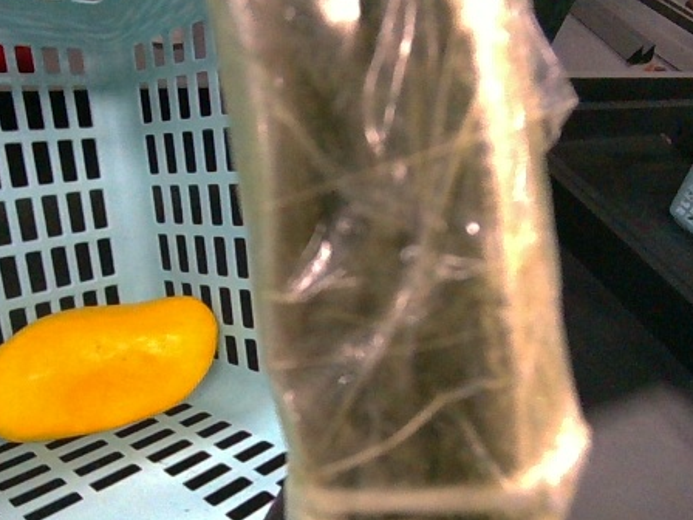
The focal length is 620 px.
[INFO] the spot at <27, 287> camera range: 11.8 inches
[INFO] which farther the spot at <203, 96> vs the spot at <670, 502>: The spot at <670, 502>
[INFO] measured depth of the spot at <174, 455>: 10.8 inches
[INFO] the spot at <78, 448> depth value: 10.9 inches
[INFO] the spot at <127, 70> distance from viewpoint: 12.5 inches
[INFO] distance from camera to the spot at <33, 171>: 11.6 inches
